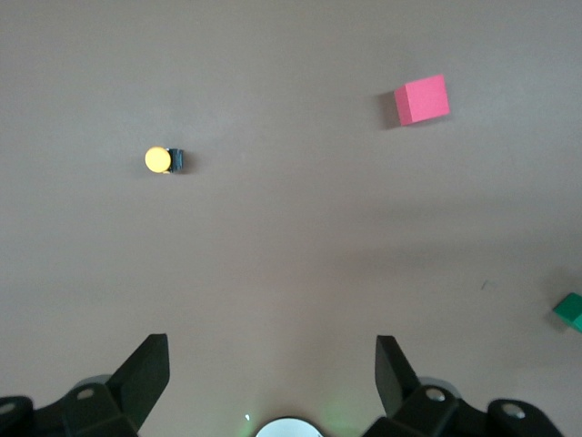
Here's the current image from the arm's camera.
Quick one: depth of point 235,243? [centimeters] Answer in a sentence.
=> In camera coordinates, point 235,243 has a depth of 63.7 cm.
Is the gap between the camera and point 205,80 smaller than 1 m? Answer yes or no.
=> yes
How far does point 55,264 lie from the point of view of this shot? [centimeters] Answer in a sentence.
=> The camera sees point 55,264 at a depth of 64.5 cm.
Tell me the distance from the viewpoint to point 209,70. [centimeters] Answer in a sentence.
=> The distance between the lens and point 209,70 is 58.5 cm.
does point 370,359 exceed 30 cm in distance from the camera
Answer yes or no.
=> yes
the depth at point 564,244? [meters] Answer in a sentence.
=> The distance between the lens and point 564,244 is 0.635 m.
